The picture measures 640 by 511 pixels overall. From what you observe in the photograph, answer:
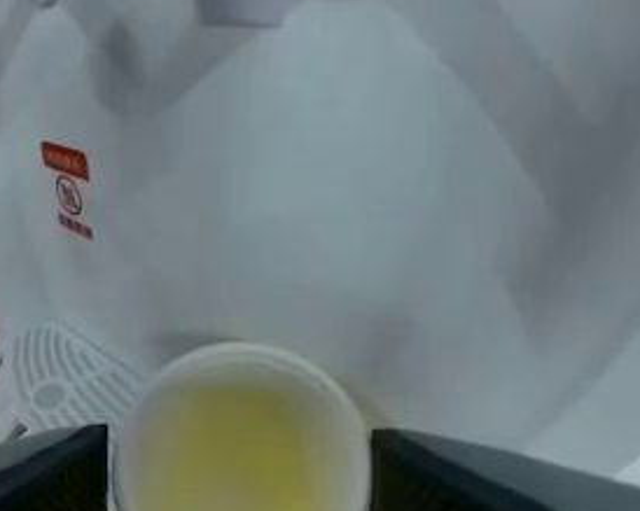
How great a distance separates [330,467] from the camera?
0.09 meters

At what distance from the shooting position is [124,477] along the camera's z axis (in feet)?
0.24

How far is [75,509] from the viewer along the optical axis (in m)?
0.06

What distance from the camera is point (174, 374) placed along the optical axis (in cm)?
8.9

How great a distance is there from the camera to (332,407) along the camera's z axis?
94 mm

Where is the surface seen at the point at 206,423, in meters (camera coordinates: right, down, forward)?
(-0.030, 0.048, 0.090)

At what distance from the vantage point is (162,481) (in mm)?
79

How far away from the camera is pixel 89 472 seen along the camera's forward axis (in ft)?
0.21

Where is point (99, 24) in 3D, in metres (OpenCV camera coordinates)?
(-0.063, -0.071, 0.080)

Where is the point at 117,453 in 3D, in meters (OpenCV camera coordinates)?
(-0.051, 0.053, 0.075)

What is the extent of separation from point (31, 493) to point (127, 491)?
0.113 ft

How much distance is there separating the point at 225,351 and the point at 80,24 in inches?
4.38

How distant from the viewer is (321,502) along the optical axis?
85 millimetres

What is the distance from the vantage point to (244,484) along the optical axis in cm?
8.7
